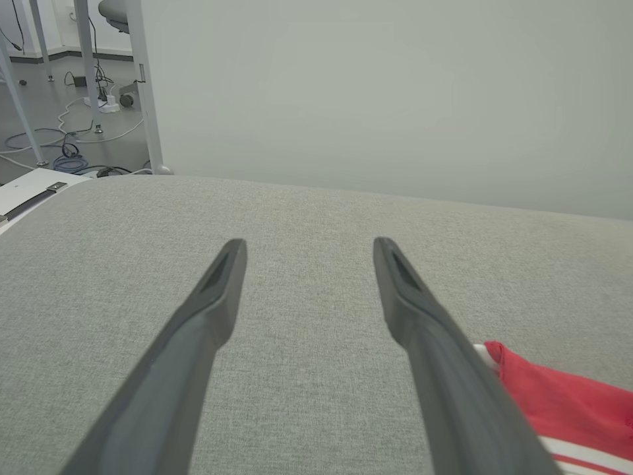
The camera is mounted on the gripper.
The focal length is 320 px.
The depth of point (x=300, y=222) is 0.383 m.
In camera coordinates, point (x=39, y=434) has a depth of 0.184 m.
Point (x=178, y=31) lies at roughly 0.540 m from the camera.
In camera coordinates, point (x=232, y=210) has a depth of 0.391 m.
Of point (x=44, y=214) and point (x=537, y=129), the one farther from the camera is point (x=537, y=129).
